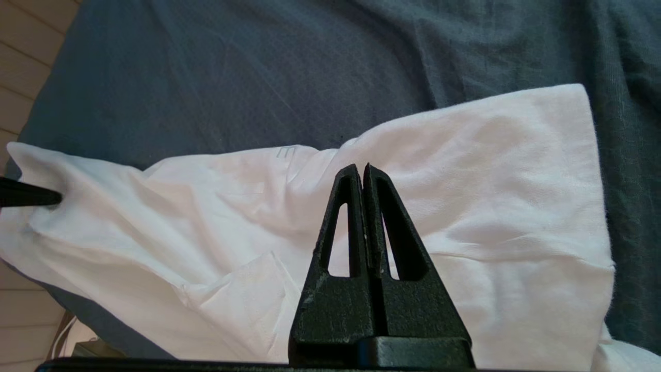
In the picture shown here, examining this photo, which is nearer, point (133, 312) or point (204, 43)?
point (133, 312)

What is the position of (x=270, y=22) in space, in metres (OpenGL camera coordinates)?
(-0.062, 0.166, -0.333)

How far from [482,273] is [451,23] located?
177 millimetres

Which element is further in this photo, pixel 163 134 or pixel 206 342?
pixel 163 134

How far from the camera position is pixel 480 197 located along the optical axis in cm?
16.7

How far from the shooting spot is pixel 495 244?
152 millimetres

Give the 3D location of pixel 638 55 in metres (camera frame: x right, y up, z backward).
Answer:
(0.161, 0.069, -0.172)

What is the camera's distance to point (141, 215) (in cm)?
28.7

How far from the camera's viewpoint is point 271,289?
19.8 cm

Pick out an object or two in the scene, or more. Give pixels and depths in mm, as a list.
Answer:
- garment (490, 206): 161 mm

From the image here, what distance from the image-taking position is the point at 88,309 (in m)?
0.37

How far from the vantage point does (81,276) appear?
0.29 meters

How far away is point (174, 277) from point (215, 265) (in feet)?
0.10

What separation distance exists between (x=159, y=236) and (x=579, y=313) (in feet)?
0.91

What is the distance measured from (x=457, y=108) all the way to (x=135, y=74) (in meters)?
0.41

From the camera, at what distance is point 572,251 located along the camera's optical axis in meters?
0.13

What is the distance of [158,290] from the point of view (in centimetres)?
25.5

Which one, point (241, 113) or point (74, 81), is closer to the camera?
point (241, 113)
